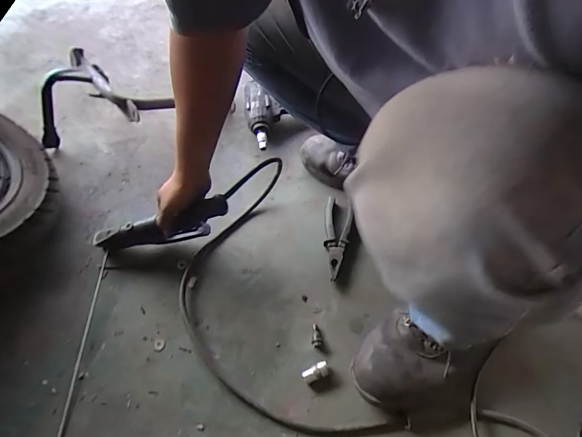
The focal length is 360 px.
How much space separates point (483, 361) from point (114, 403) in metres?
0.542

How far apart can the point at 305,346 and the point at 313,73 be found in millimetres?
405

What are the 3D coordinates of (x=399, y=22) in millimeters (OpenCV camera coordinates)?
(69, -125, 228)

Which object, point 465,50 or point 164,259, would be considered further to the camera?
point 164,259

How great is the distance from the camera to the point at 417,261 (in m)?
0.183

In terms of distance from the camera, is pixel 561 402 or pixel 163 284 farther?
pixel 163 284

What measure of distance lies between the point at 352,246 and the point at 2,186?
0.622m

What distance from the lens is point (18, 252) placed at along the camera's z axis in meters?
0.583

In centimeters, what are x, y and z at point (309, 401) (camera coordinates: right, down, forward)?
(2.7, 26.2, 51.6)

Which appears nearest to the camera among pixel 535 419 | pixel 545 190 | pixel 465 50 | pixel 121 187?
pixel 545 190

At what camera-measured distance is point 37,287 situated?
627mm

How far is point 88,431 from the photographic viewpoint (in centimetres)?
50.6

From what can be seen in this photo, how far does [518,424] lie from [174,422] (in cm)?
47.2

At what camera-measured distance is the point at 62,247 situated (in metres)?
0.684

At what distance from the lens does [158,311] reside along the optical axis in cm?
60.2

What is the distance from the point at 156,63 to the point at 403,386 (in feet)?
3.387

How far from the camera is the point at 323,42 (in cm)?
29.7

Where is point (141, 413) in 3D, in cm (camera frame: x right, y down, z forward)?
(-21.4, 27.9, 51.5)

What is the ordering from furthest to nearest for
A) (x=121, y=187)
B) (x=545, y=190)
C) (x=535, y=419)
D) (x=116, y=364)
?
(x=121, y=187) > (x=116, y=364) > (x=535, y=419) > (x=545, y=190)

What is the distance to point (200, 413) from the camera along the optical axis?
51.5 centimetres

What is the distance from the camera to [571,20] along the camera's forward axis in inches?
6.69

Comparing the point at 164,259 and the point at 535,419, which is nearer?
the point at 535,419

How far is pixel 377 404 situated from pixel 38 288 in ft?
1.933
